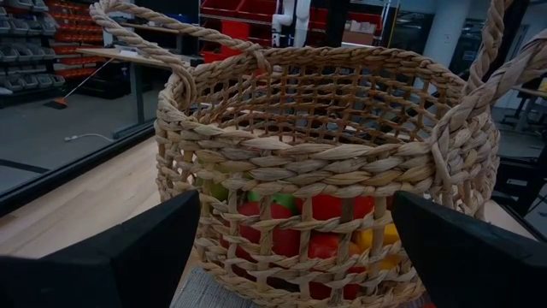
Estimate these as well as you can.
depth reading for the basket @ (331,127) ... 39.6 cm
sideways alignment to the basket @ (331,127) ... right 6.8 cm
